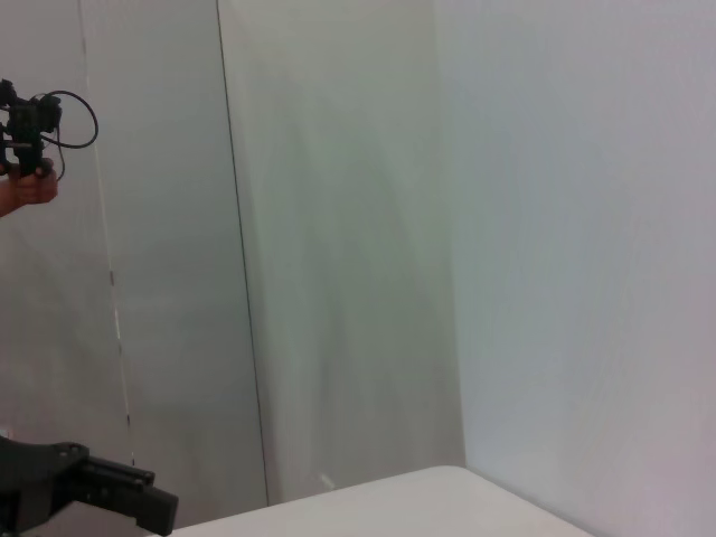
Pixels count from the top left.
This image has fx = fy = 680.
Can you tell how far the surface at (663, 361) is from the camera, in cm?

~51.7 centimeters.

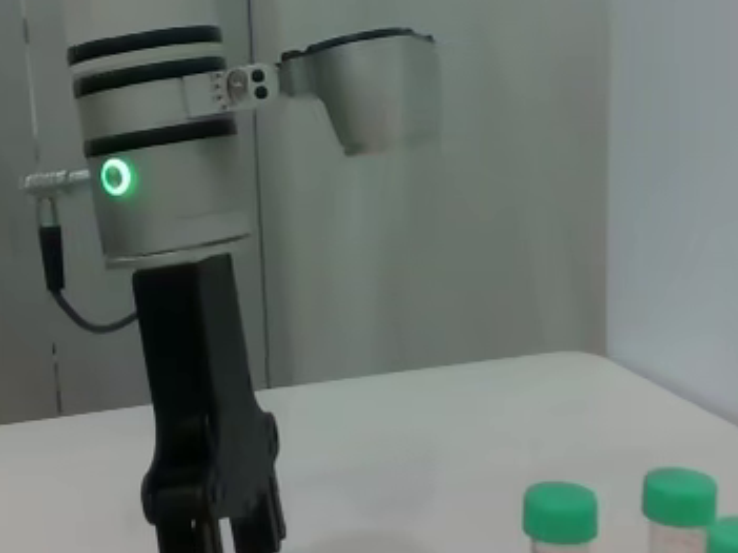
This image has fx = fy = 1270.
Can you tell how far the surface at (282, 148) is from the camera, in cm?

~211.6 centimeters.

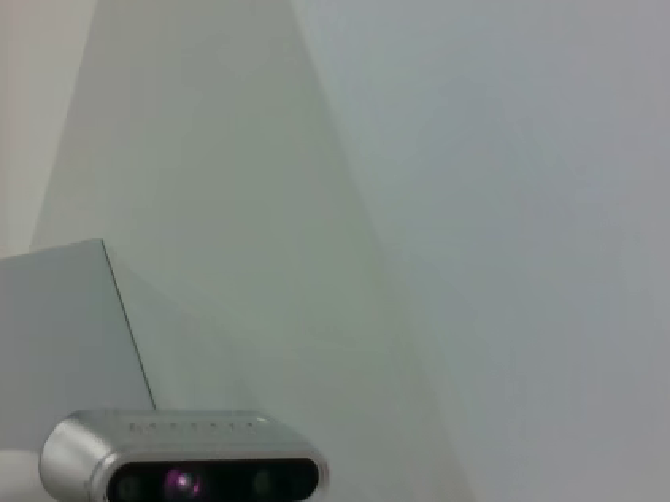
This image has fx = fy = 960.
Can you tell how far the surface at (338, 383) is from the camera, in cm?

~142.1 centimeters.

